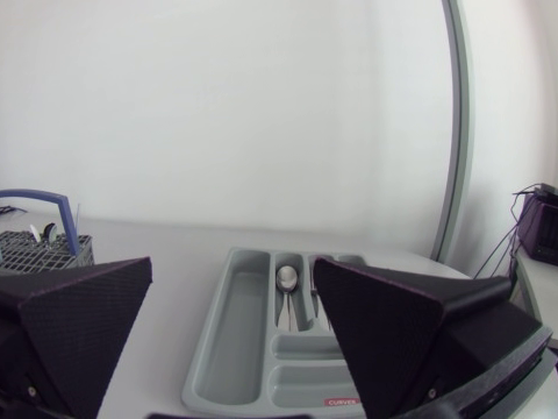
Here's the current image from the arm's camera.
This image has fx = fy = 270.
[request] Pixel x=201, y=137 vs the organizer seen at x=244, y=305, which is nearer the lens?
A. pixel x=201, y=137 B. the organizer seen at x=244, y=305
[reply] B. the organizer seen at x=244, y=305
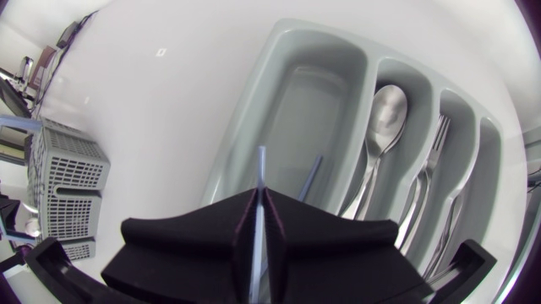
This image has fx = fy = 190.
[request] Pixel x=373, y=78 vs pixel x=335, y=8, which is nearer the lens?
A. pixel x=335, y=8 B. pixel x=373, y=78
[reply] B. pixel x=373, y=78
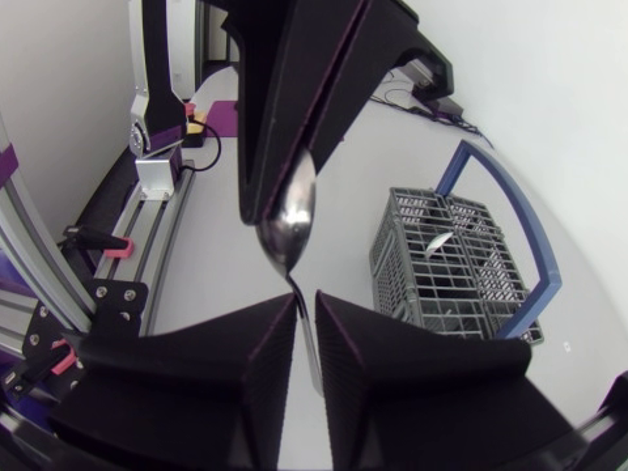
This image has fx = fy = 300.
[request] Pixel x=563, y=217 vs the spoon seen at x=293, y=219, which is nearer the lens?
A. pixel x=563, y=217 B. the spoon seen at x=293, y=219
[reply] B. the spoon seen at x=293, y=219
